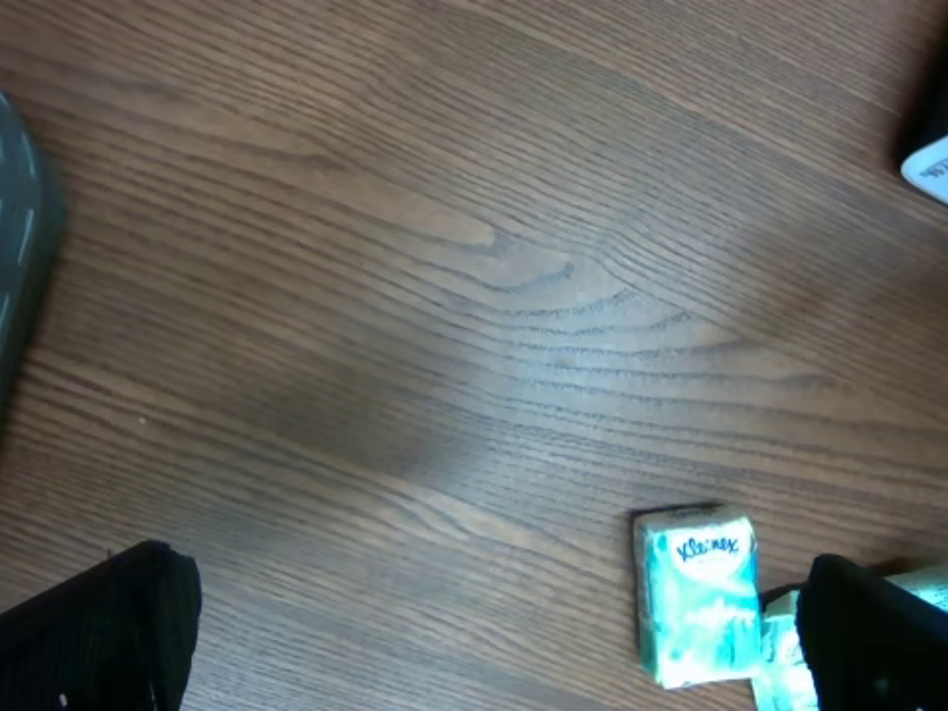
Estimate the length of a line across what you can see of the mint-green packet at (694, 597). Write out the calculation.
Actual size ≈ 5.2 cm
Endpoints: (639, 600), (758, 594)
Size in the image = √((758 − 639)² + (600 − 594)²) = 119 px
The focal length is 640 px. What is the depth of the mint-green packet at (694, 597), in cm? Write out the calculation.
Distance = focal length × actual size ÷ size in the image = 640 × 5.2 ÷ 119 = 28.0 cm
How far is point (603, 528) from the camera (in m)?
0.308
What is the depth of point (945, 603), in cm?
30.6
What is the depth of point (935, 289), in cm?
32.6
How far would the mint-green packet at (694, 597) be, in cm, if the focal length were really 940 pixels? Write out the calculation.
Distance = focal length × actual size ÷ size in the image = 940 × 5.2 ÷ 119 = 41.1 cm
